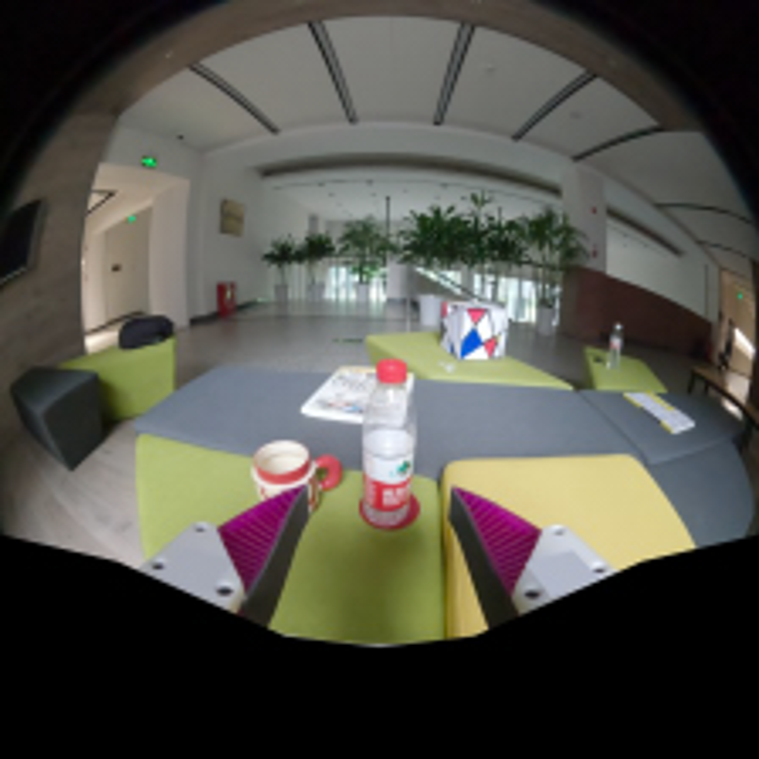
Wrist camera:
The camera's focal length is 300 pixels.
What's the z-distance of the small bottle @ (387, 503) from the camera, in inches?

14.0

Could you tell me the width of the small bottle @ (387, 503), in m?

0.058

